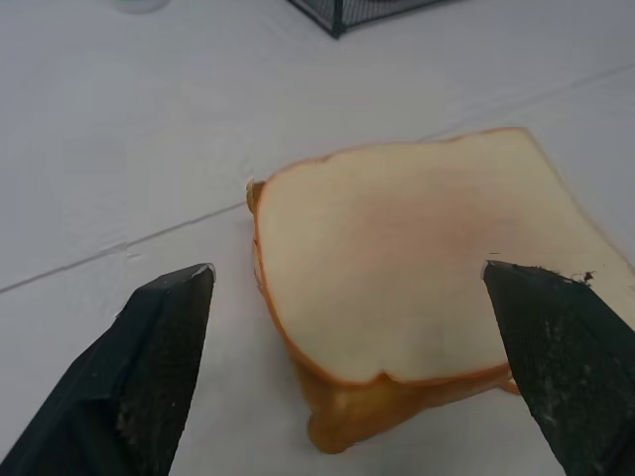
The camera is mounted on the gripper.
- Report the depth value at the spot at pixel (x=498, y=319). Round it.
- About 9cm.
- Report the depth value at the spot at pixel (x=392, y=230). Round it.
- About 16cm.
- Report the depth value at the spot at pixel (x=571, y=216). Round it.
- About 17cm.
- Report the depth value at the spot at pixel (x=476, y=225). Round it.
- About 16cm.
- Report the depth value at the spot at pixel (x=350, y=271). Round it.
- About 14cm.
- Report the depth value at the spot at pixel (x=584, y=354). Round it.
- About 6cm.
